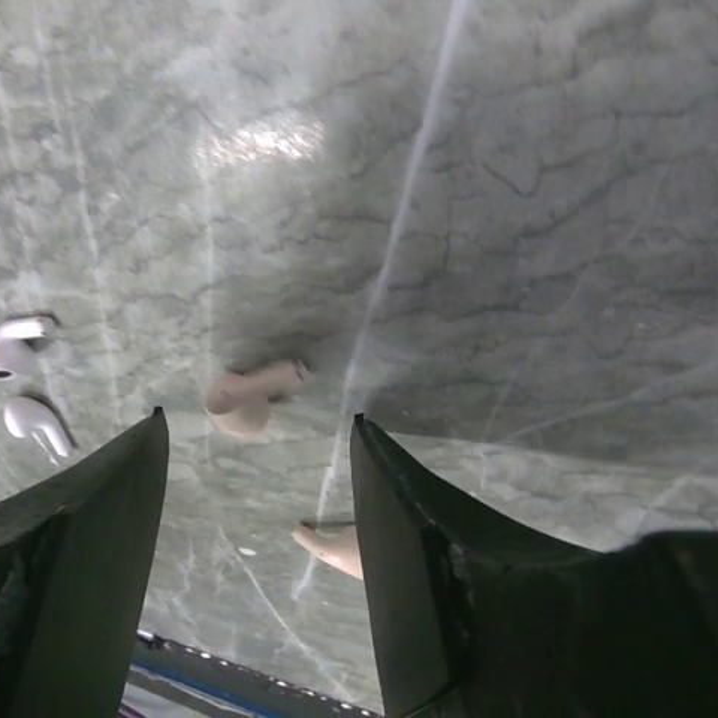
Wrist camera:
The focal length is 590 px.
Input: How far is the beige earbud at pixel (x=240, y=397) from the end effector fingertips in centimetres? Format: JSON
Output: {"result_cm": 1}
